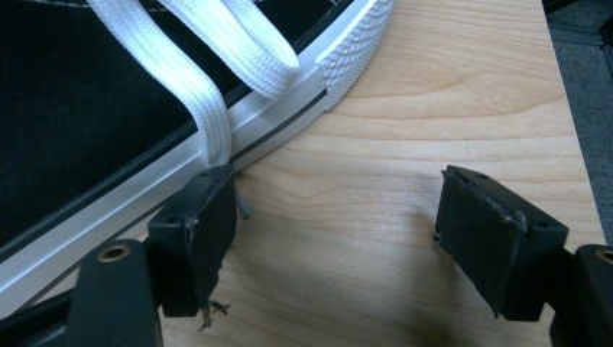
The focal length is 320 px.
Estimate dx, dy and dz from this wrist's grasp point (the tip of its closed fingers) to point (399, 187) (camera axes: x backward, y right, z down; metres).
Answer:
(-0.001, 0.025, -0.001)

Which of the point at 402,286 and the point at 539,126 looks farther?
the point at 539,126

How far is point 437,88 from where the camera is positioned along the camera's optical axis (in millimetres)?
135

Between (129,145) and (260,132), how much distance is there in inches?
1.59

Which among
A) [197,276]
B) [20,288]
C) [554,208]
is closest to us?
[197,276]

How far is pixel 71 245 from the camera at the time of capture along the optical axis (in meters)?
0.087

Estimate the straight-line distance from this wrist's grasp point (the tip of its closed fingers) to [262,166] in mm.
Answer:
27

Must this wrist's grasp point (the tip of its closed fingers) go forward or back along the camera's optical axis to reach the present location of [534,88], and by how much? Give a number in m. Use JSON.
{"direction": "forward", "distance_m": 0.022}

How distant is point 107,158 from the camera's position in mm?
83

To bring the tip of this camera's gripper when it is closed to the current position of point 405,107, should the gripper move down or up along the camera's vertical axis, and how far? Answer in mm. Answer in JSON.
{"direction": "up", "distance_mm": 34}

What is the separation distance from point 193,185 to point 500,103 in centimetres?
12.6

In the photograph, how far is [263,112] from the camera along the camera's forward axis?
10.3 cm

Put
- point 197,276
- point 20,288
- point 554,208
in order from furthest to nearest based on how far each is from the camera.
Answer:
point 554,208 → point 20,288 → point 197,276

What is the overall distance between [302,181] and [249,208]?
2.1cm

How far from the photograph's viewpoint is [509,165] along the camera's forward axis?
0.117m

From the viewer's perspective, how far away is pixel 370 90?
5.29 inches

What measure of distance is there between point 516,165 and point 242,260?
0.106 m

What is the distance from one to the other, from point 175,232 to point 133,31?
0.048 meters

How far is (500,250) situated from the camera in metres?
0.066

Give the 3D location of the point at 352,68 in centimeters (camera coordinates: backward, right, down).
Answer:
(-12.3, 1.8, -4.1)

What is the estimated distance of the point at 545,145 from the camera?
0.121 metres

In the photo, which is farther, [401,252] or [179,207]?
[401,252]

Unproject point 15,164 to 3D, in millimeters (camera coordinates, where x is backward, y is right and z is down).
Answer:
(-73, -68, -2)

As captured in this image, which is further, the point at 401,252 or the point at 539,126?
the point at 539,126

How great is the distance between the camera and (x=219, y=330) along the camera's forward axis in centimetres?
9.4

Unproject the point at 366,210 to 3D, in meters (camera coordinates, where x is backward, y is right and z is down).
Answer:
(-0.109, 0.021, 0.013)

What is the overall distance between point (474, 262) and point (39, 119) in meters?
0.107
